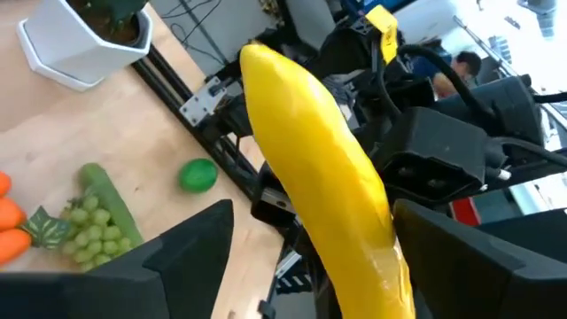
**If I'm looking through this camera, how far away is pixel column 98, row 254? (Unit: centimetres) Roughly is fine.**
38 centimetres.

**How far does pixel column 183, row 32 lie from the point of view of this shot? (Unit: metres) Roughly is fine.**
2.04 metres.

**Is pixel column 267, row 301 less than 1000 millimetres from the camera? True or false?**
True.

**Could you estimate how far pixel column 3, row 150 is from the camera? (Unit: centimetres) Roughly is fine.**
37 centimetres.

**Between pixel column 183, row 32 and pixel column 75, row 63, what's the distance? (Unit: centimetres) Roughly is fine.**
185 centimetres.

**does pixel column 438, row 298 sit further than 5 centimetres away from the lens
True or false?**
True.

